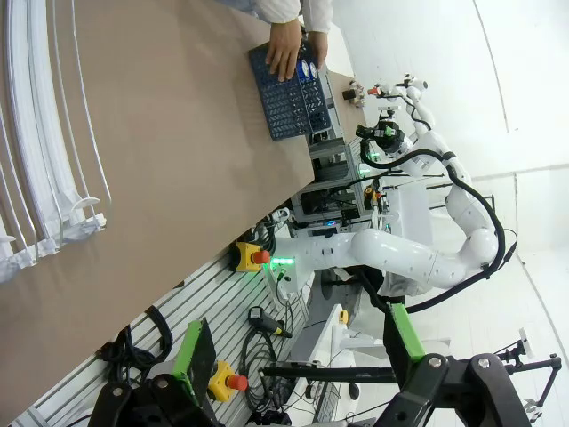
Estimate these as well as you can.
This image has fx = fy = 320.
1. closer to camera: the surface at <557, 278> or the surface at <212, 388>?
surface at <212, 388>
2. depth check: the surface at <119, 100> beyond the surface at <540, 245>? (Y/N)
N.
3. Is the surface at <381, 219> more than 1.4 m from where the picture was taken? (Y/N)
Y.
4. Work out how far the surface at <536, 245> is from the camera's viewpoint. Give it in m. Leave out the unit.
3.83
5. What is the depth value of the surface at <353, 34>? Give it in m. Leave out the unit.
3.77
